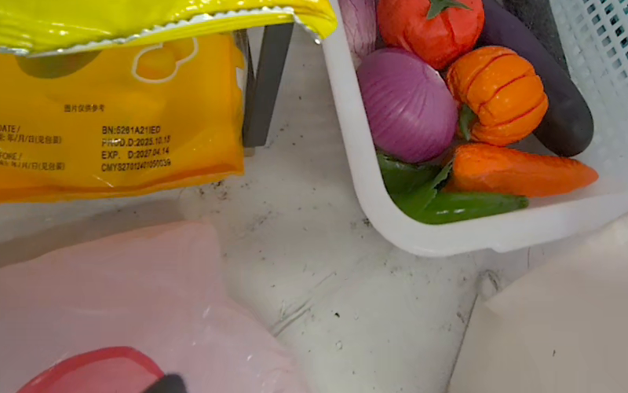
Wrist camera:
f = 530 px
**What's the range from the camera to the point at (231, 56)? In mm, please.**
295 mm

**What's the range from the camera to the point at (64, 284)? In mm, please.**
280 mm

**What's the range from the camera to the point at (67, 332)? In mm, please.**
268 mm

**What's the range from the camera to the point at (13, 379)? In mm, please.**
259 mm

